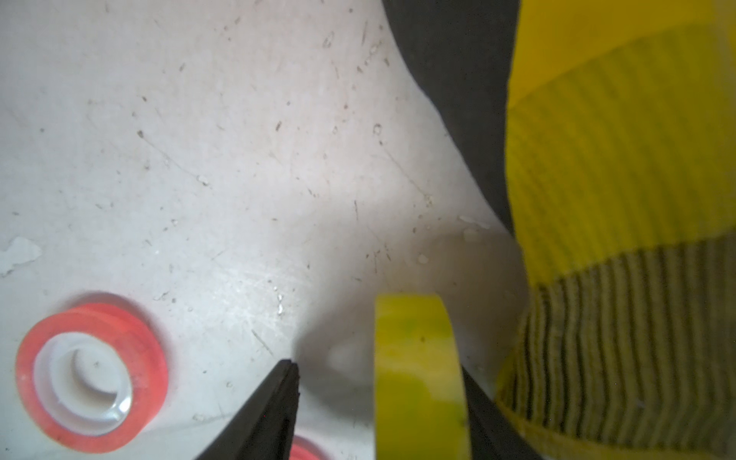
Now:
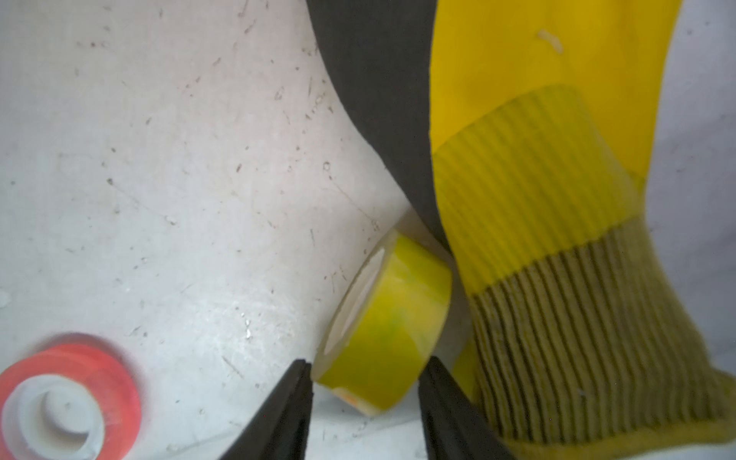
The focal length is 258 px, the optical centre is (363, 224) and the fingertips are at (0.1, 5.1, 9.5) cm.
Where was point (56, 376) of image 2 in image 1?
[85, 335]
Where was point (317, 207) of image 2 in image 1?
[364, 176]
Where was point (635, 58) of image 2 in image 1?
out of view
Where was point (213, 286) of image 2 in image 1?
[245, 256]
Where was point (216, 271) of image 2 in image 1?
[249, 240]
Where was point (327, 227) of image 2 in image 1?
[373, 199]
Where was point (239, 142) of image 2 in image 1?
[280, 96]
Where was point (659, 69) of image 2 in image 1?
out of view
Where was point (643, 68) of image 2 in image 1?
out of view
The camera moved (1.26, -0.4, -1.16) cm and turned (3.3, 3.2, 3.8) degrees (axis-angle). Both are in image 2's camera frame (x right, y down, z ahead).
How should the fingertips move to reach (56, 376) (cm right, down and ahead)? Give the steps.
In image 1: (85, 335)
Lens distortion: small
With the camera's turn undone = (85, 335) rotated by (-3.3, -3.2, -3.8) degrees = (52, 382)
Disparity in y = 382 - 376 = 6 px, too small to triangulate
Depth ≈ 10.0 cm
Right of the camera ≈ -11.9 cm
Down from the camera ≈ 5.5 cm
From the fingertips = (right, down, depth) - fingertips = (-11.9, 5.5, 10.0) - (0.1, 5.1, 9.5) = (-12.0, 0.4, 0.5) cm
Between the fingers? no
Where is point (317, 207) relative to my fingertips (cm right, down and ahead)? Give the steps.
In image 1: (364, 176)
Lens distortion: small
With the camera's turn undone = (364, 176) rotated by (-3.3, -3.2, -3.8) degrees = (347, 192)
Disparity in x = 347 - 317 = 30 px
Pixels from centre = 347 - 363 = -16 px
Depth = (focal length · move right - pixels from centre · move ahead) / disparity = (258 · 1.26 - (-16) · (-1.16)) / 30 = (325.08 - 18.56) / 30 = 306.52 / 30 = 10.2 cm
Right of the camera = (x - centre x) · depth / focal length = (317 - 363) · 10.2 / 258 = -1.8 cm
Down from the camera = (y - centre y) · depth / focal length = (207 - 224) · 10.2 / 258 = -0.7 cm
From the fingertips = (right, down, depth) - fingertips = (-1.8, -0.7, 10.2) - (0.1, 5.1, 9.5) = (-1.9, -5.8, 0.7) cm
Between the fingers? no
